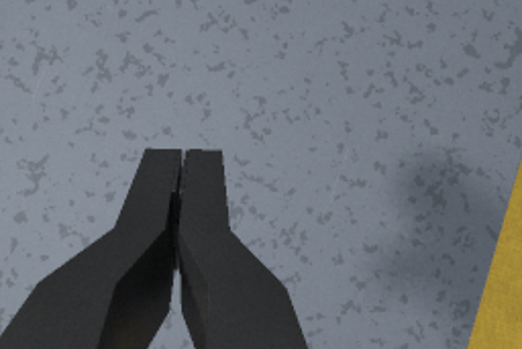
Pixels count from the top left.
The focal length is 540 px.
1. How far must you still advance to be level with the point at (421, 119)? Answer in a sentence.
Counting only the direction the gripper points, the point at (421, 119) is ahead of the jaw tips by 9.5 inches.
2. Checking alignment with the point at (421, 119): does the arm go left or right? Answer in a sentence.
Relative to the gripper, the point at (421, 119) is on the right.
